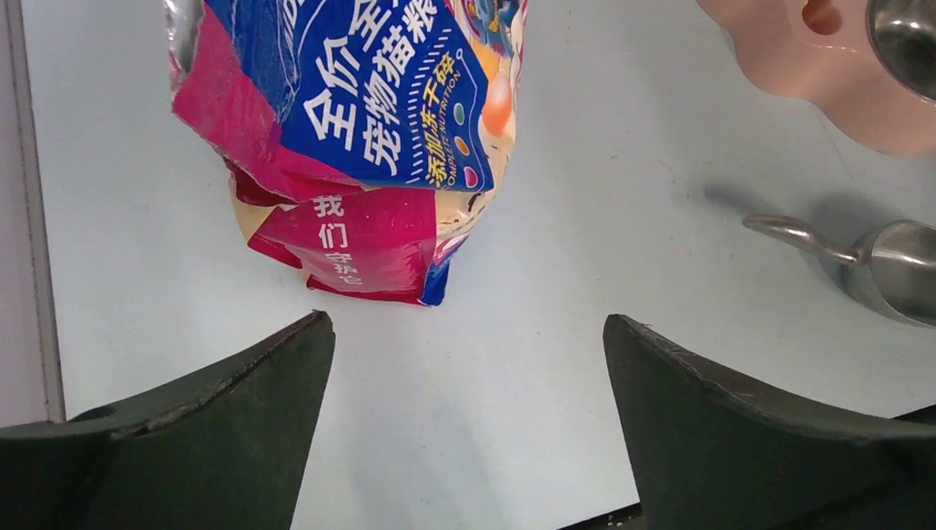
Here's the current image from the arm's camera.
<question>How far is the grey metal scoop at x=889, y=271 displaced sideways from the gripper fingers?</question>
<answer>right by 34.2cm</answer>
<question>Estimate the distance from the camera to the grey metal scoop at x=889, y=271.</question>
<answer>38.1cm</answer>
